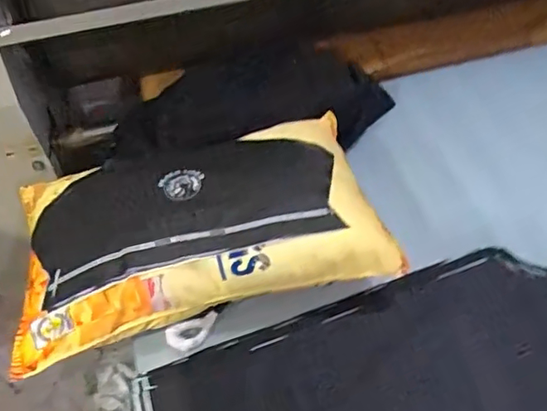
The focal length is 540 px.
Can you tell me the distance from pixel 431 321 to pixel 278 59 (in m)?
0.623

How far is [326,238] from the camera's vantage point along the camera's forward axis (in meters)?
0.685

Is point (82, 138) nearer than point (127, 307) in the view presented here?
No

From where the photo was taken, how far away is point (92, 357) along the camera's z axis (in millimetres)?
1439

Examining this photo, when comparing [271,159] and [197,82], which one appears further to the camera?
[197,82]

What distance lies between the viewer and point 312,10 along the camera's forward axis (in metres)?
1.002

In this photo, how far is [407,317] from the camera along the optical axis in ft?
2.429

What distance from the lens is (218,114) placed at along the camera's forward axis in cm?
123.1

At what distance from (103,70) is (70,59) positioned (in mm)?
68

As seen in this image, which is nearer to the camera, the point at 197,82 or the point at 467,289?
the point at 467,289

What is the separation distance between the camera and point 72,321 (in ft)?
2.179

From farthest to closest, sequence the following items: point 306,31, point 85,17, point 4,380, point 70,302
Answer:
point 4,380 > point 306,31 > point 85,17 > point 70,302

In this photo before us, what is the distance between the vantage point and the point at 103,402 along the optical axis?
133.4 centimetres

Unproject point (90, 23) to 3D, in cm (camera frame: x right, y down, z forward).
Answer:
(-30.3, -30.1, 89.5)

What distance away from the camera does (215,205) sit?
28.02 inches

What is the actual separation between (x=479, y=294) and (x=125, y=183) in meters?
0.519

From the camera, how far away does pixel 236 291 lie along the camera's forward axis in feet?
2.275

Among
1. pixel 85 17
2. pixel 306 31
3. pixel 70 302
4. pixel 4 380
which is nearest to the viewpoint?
pixel 70 302

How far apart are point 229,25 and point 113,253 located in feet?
1.709

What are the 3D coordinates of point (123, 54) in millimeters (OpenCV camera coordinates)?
(-291, -292, 1045)

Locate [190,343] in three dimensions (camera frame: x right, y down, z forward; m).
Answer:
(-0.113, 0.187, 0.734)

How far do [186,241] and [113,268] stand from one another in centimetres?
9.6

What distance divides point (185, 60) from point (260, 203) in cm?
48.8
